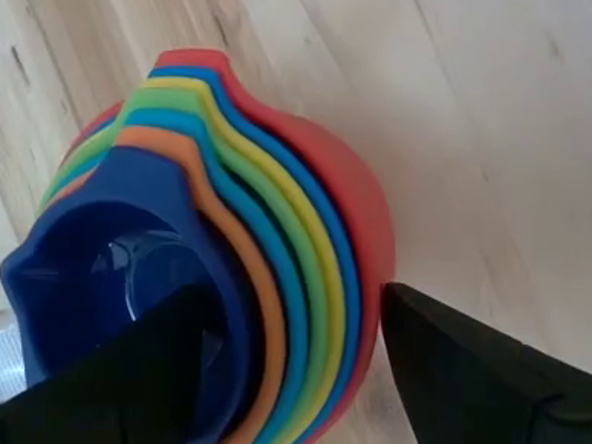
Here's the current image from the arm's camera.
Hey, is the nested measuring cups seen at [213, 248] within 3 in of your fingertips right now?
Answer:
yes
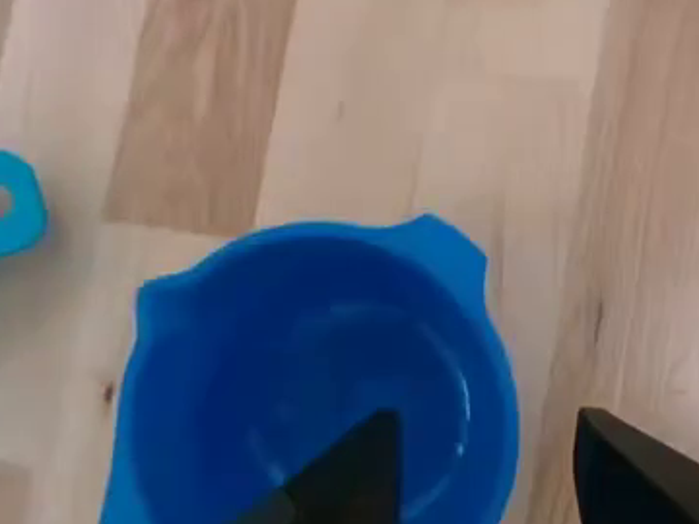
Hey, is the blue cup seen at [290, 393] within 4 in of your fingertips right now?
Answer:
yes
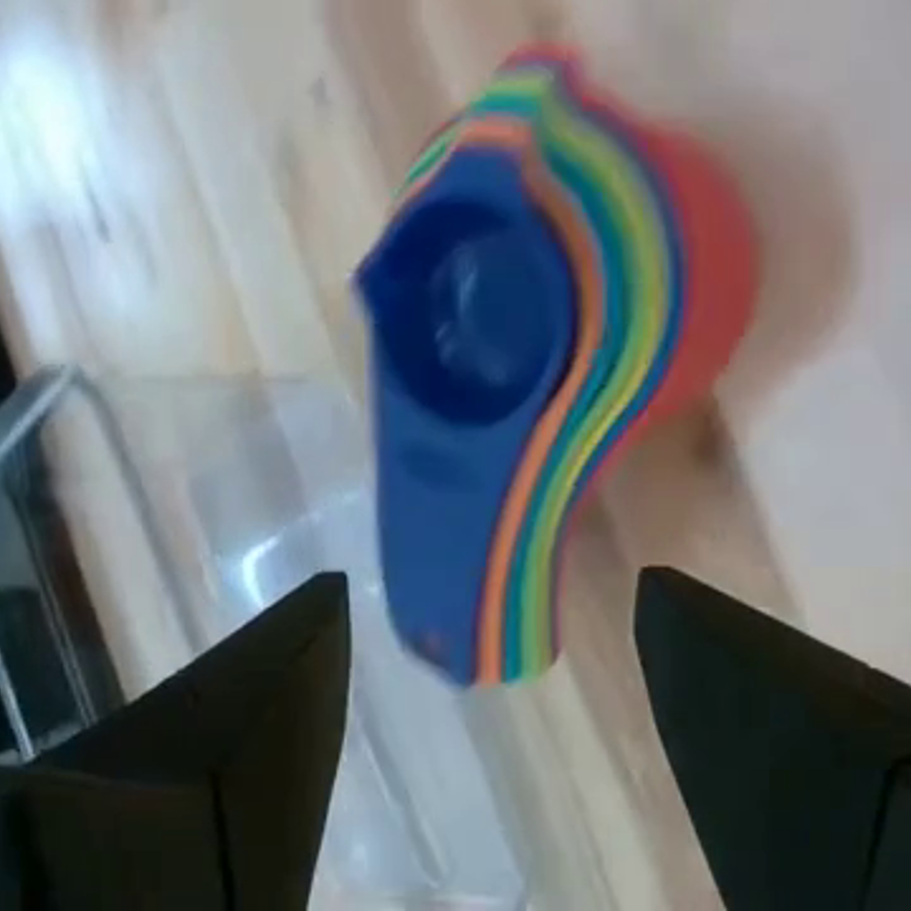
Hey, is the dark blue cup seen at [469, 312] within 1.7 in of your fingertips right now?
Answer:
no
